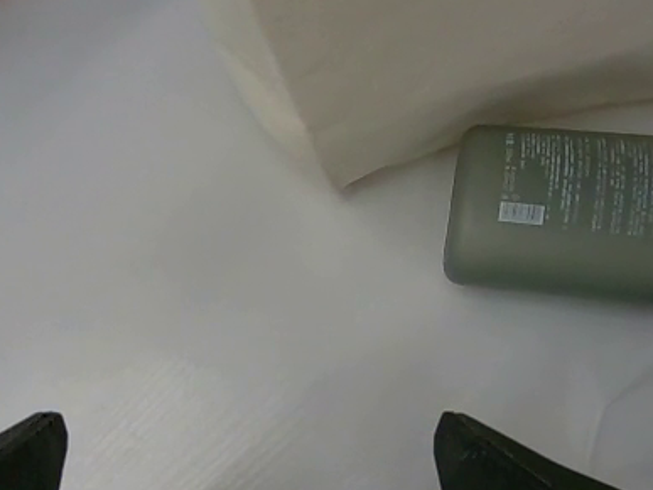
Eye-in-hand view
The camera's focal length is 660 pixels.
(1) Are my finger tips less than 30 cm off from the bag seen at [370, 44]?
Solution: yes
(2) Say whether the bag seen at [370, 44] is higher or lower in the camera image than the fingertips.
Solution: higher
